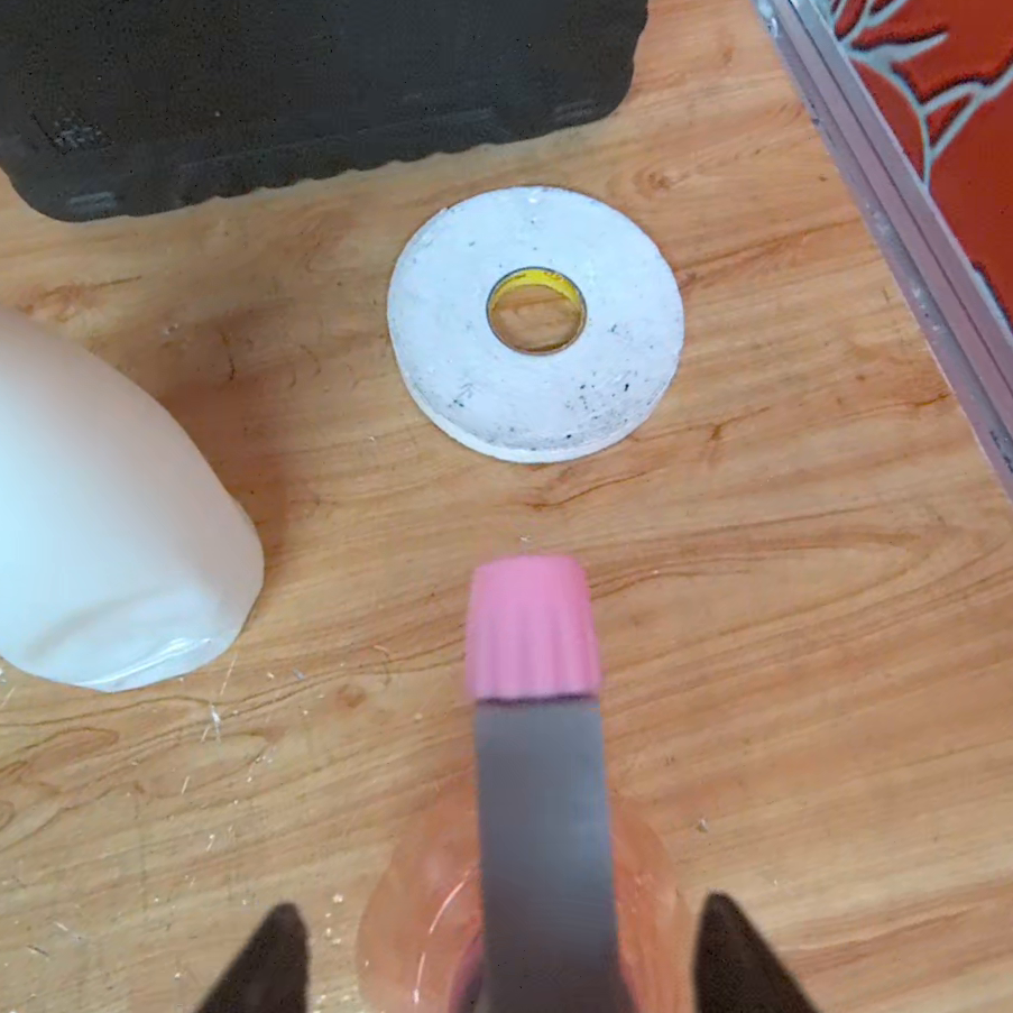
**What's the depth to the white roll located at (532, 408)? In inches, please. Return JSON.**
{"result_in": 11.7}

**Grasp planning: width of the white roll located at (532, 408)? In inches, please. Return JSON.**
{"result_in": 4.7}

